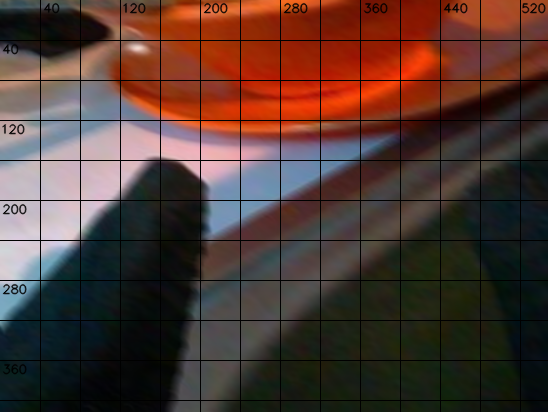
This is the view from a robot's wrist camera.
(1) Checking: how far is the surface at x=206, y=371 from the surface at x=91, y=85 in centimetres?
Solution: 21.9cm
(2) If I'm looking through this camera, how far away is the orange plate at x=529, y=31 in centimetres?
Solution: 24.0cm, roughly.
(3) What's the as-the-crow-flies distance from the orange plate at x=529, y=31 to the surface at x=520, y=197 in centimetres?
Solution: My estimate is 18.5cm.
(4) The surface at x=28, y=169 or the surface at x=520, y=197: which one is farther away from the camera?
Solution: Farther: the surface at x=28, y=169
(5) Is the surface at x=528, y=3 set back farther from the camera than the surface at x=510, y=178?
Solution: yes
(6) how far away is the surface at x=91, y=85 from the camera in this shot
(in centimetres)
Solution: The depth is 32.3cm.
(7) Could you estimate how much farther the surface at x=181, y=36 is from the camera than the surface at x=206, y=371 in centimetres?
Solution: About 5.2cm.
